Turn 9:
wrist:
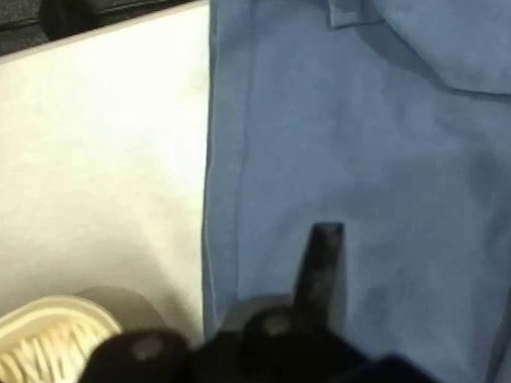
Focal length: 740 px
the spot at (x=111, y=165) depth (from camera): 15.3 in
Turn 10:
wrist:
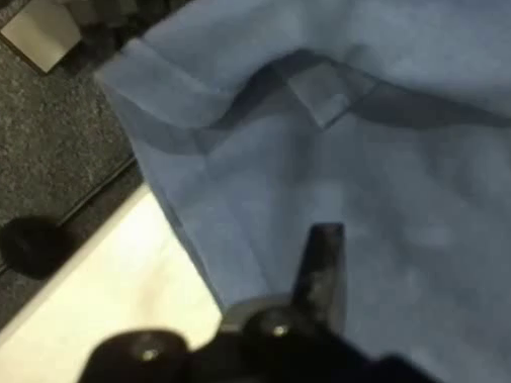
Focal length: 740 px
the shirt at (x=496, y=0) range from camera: 8.1 in
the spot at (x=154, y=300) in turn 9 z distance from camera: 16.1 in
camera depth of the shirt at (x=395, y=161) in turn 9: 14.1 in
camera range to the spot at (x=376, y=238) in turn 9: 14.5 in
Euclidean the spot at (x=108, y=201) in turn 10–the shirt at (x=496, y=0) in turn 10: 34.7 in
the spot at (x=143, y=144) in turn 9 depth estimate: 15.1 in
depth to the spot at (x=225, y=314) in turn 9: 15.0 in
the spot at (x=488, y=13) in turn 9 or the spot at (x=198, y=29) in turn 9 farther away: the spot at (x=198, y=29) in turn 9
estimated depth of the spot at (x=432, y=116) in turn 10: 9.3 in
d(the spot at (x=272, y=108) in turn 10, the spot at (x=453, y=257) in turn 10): 3.1 in
